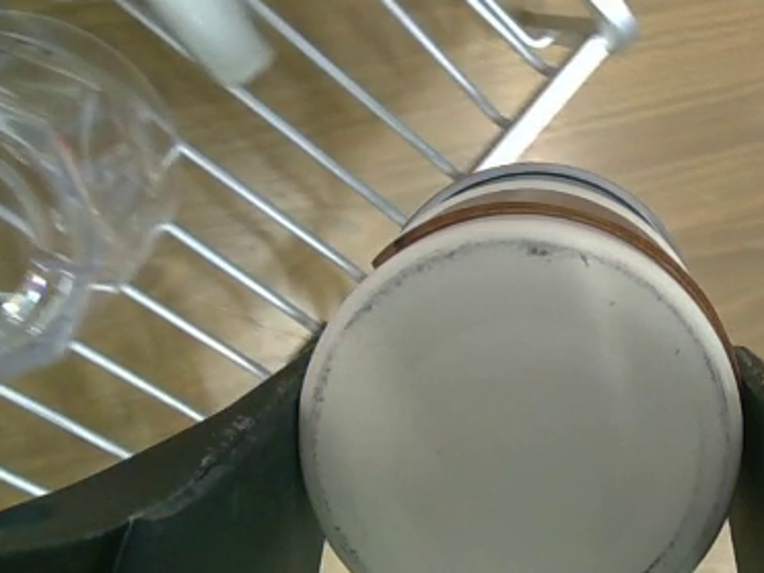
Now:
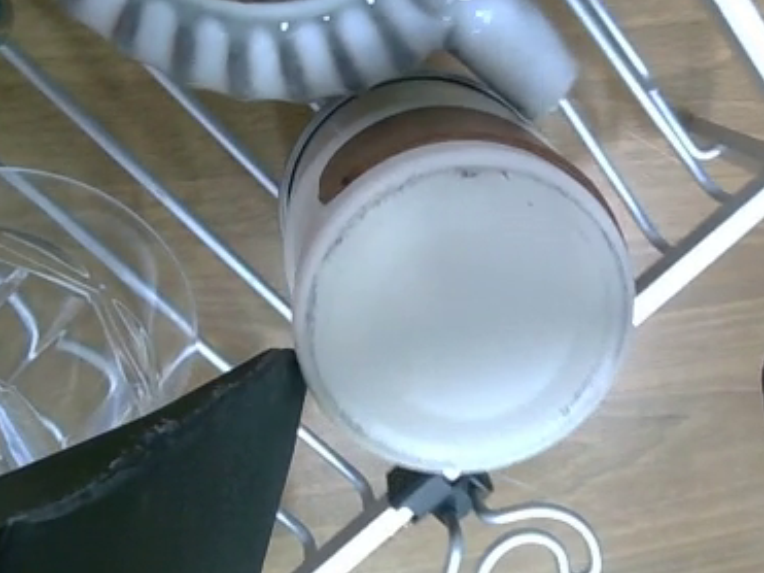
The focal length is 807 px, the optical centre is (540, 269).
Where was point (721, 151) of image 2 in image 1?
[552, 38]
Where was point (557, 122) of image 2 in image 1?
[402, 34]
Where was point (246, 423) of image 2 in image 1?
on the gripper
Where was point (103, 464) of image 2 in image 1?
on the gripper
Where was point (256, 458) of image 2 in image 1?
on the gripper
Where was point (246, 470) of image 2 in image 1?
on the gripper
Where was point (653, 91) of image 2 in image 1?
out of view
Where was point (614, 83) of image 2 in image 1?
out of view
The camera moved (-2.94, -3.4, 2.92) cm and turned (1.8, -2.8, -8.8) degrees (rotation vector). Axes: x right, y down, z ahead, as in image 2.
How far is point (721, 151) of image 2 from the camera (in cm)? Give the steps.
Same point in image 1: (552, 38)
Lens distortion: small
Without the rotation = (552, 38) rotated by (-1.8, 2.8, 8.8) degrees = (624, 72)
Disparity in x = 624 - 721 = -97 px
Pixels from centre = 624 - 540 = 84 px
Depth = (focal length * move right - pixels from centre * move ahead) / disparity = (807 * (-2.94) - 84 * 2.92) / (-97) = (-2372.58 - 245.28) / (-97) = -2617.86 / (-97) = 27.0 cm
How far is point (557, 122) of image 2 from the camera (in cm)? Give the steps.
Same point in image 1: (402, 34)
Lens distortion: small
Without the rotation = (402, 34) rotated by (-1.8, 2.8, 8.8) degrees = (478, 47)
Disparity in x = 478 - 557 = -79 px
Pixels from centre = 478 - 540 = -62 px
Depth = (focal length * move right - pixels from centre * move ahead) / disparity = (807 * (-2.94) - (-62) * 2.92) / (-79) = (-2372.58 - (-181.04)) / (-79) = -2191.54 / (-79) = 27.7 cm
